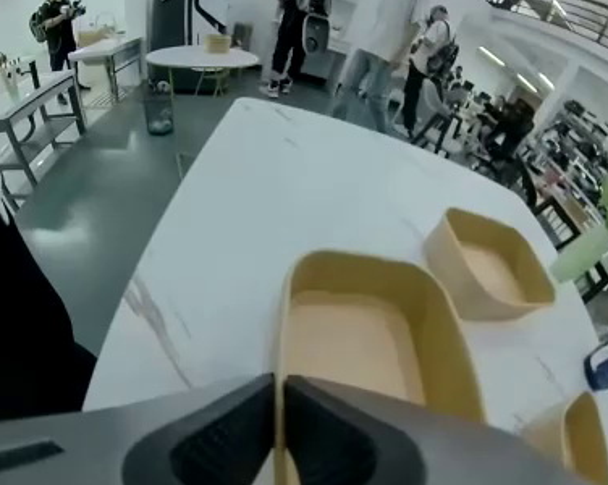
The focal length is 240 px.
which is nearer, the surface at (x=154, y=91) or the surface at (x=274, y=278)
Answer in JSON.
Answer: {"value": "surface at (x=274, y=278)"}
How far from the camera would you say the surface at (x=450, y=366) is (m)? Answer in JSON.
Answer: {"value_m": 0.143}
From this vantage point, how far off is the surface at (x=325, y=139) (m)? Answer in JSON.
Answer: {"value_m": 0.358}
